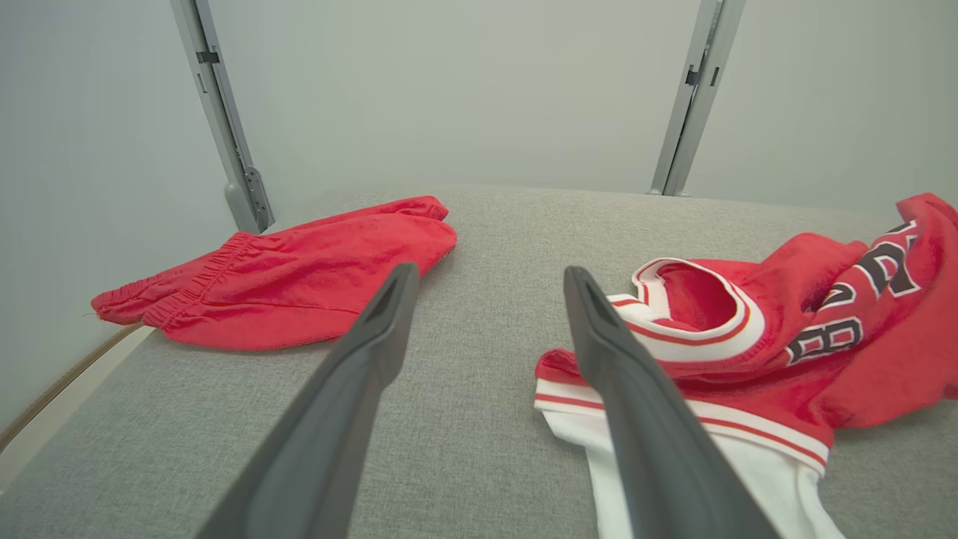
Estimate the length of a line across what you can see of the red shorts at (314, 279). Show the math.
Physical span ≈ 28.2 cm
Endpoints: (109, 321), (448, 252)
Span in pixels = √((448 − 109)² + (321 − 252)²) = 346 px
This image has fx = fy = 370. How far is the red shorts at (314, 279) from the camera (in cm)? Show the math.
Depth = focal length × physical span / span in pixels = 370 × 28.2 / 346 = 30.2 cm
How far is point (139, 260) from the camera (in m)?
0.573
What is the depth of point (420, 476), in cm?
18.8
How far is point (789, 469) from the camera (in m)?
0.177
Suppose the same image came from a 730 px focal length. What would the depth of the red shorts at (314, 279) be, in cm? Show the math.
Depth = focal length × physical span / span in pixels = 730 × 28.2 / 346 = 59.5 cm
